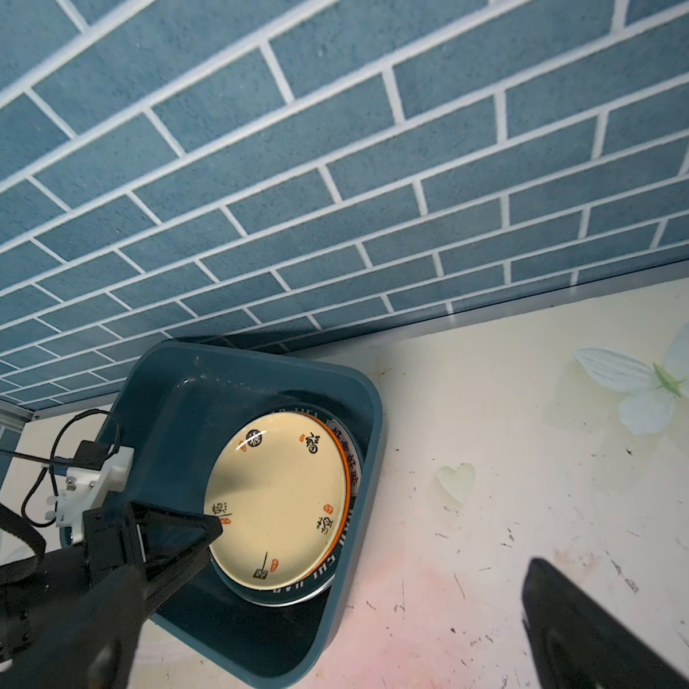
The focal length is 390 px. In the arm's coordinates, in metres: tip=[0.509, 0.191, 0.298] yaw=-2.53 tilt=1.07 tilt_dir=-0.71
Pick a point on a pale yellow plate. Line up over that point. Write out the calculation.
Pale yellow plate: at (279, 486)
Going straight down, the gripper lands at: (467, 606)
Gap right in the image ~ -0.158 m
Gap up in the image ~ 0.095 m
Image right, in the arm's axes = (cos(yaw), sin(yaw)) = (cos(-2.53), sin(-2.53)) = (-0.819, -0.574)
Image up, in the arm's axes = (-sin(yaw), cos(yaw)) = (0.574, -0.819)
Move = gap right * image right + gap up * image up = -0.158 * (-0.819, -0.574) + 0.095 * (0.574, -0.819) = (0.184, 0.013) m
New position = tip + move = (0.509, 0.191) + (0.184, 0.013) = (0.693, 0.204) m
Distance to move = sqrt(0.184**2 + 0.013**2) = 0.184 m
Lined up to begin with (within 0.02 m)? 0.184 >= 0.02, so no
